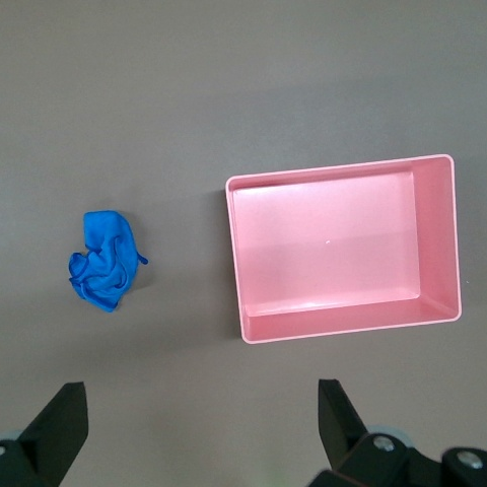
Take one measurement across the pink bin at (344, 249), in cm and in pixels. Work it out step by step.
Physical span ≈ 33.1 cm
Edges: (234, 260), (455, 237)
Apparent span = √((455 - 234)² + (260 - 237)²) = 222 px
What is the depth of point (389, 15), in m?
0.610
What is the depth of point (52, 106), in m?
0.626
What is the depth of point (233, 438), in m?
0.685
